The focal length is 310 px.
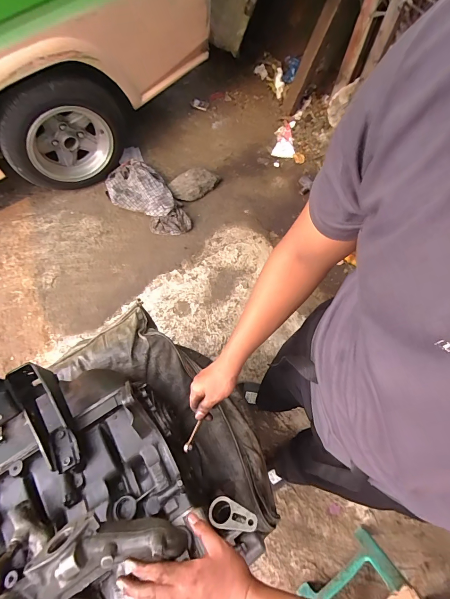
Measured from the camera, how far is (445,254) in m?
0.186

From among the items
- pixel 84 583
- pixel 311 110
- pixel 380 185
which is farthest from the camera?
pixel 311 110

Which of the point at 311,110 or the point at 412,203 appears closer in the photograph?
the point at 412,203

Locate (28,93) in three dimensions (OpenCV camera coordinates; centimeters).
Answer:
(-68.7, -71.8, 106.5)

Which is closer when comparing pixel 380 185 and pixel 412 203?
pixel 412 203

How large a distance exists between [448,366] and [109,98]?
4.890 feet

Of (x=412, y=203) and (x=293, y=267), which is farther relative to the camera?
(x=293, y=267)

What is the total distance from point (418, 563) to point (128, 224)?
1757 mm

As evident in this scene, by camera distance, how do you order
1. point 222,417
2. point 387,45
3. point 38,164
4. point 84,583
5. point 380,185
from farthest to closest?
1. point 38,164
2. point 387,45
3. point 222,417
4. point 84,583
5. point 380,185

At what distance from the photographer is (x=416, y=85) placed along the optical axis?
19.0 centimetres

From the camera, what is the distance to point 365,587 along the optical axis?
3.458 ft

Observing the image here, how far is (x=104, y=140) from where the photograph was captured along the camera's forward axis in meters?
1.377

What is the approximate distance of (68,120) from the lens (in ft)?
4.063

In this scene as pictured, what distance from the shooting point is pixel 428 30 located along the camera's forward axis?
0.592 ft

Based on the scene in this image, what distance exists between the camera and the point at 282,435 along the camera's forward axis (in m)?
1.219

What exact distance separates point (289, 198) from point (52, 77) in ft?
3.491

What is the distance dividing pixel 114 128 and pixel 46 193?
1.492 ft

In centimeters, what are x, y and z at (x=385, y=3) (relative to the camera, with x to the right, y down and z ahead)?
(59.1, -109.3, 112.3)

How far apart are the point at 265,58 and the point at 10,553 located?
234.9cm

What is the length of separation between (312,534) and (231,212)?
1.370 meters

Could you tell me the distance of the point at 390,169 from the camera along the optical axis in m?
0.213

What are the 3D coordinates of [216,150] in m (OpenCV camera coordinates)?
(-0.044, -0.796, 1.626)

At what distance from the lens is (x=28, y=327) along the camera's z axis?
1292 mm
